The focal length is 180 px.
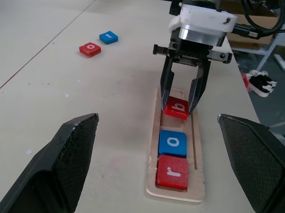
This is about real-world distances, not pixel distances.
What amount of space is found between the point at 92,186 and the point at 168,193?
0.07 meters

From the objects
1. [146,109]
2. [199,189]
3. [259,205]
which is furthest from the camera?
[146,109]

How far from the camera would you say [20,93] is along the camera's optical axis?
24.1cm

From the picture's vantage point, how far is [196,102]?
22.3 cm

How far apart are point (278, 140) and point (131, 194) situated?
0.446ft

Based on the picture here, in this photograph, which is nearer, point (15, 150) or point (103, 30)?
point (15, 150)

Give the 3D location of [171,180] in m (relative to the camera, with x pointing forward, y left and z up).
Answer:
(0.170, -0.028, -0.071)

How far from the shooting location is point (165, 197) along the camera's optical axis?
166 millimetres

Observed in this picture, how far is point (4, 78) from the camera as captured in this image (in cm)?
25.7

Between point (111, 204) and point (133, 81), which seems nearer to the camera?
point (111, 204)

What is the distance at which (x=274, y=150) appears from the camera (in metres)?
0.06

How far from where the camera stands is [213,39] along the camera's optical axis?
15.3cm

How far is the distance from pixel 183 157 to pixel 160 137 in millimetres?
34

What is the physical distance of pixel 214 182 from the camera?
180mm

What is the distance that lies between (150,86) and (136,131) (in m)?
0.09

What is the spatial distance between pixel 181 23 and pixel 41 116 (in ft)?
0.63

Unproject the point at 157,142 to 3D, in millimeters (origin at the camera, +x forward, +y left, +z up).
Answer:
(203, -17, -39)

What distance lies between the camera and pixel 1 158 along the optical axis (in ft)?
0.57

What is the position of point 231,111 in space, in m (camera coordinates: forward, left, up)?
(0.252, -0.130, -0.005)

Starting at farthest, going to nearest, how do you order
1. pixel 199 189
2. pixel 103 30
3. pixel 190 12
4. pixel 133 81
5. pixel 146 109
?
pixel 103 30 → pixel 133 81 → pixel 146 109 → pixel 199 189 → pixel 190 12

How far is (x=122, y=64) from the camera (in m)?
0.31

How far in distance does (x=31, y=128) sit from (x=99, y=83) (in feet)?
0.36
